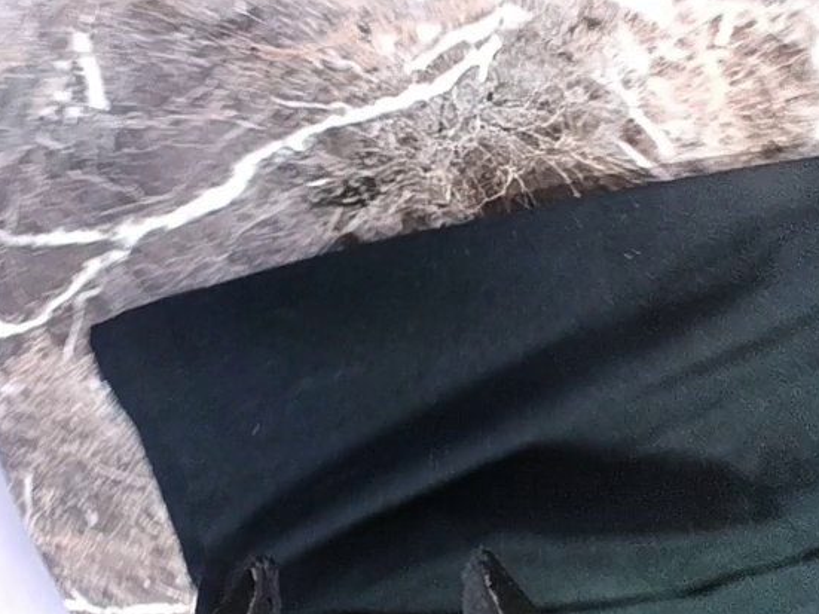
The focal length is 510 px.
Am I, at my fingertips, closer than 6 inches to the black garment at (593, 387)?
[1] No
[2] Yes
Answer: 2
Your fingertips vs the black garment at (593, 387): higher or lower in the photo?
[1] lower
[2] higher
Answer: 1
